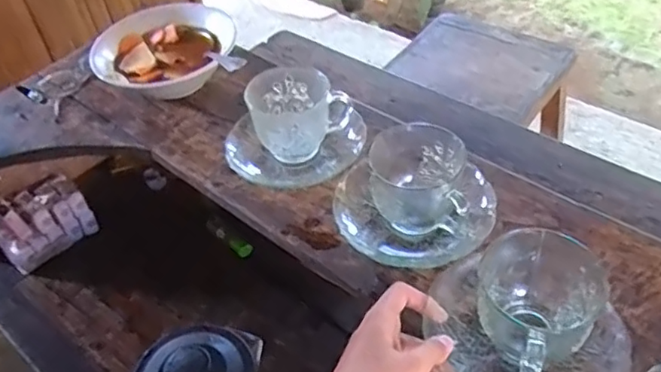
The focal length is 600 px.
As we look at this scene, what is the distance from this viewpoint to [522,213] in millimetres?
539

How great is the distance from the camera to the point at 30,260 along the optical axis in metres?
0.706

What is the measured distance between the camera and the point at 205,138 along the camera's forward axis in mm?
656

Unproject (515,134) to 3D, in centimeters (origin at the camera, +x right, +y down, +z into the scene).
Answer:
(25.7, -7.2, 83.3)

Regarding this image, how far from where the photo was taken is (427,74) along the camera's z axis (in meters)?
1.177

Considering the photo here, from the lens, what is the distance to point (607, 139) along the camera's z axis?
207.9 centimetres

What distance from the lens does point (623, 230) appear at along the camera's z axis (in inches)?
20.42

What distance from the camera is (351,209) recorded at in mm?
549

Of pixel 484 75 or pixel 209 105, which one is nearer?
pixel 209 105

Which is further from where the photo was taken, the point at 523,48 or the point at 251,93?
the point at 523,48

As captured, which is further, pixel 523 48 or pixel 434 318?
pixel 523 48

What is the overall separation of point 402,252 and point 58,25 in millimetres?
1258

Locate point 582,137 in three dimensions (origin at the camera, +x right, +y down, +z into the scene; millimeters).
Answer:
(886, -171, 2116)

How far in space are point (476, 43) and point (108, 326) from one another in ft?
2.981

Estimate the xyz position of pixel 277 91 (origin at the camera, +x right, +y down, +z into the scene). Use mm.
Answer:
(-55, -98, 614)

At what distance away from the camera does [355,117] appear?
24.17 inches

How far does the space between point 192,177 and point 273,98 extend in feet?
0.383

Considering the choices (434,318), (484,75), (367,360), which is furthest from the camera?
(484,75)

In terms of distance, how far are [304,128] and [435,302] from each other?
207 millimetres

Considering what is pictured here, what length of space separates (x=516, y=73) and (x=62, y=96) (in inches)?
31.79

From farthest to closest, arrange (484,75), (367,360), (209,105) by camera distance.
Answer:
(484,75) → (209,105) → (367,360)

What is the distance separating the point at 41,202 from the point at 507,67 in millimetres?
863

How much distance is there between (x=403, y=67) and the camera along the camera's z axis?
1.198 m
